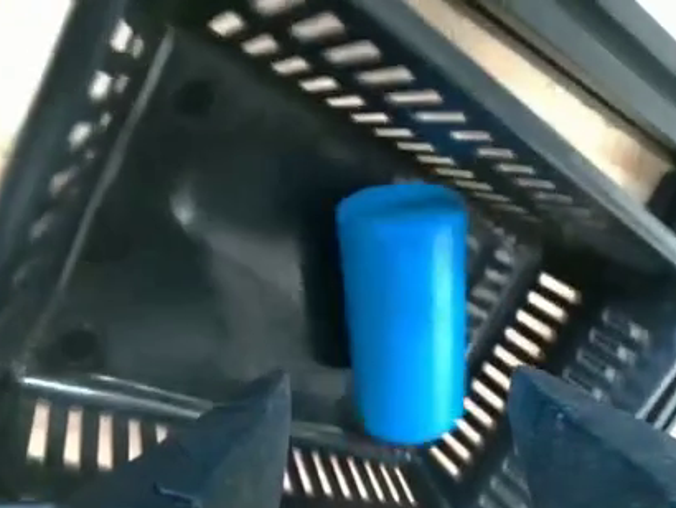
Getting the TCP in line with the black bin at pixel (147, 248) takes 5.8 cm to the left and 2.3 cm up.
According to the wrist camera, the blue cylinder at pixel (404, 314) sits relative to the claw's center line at 0.5 cm up.
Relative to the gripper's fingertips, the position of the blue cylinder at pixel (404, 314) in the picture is higher.
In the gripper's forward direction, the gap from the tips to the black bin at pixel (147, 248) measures 2.2 cm.
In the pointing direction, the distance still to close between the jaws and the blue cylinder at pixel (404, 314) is 2.8 cm.
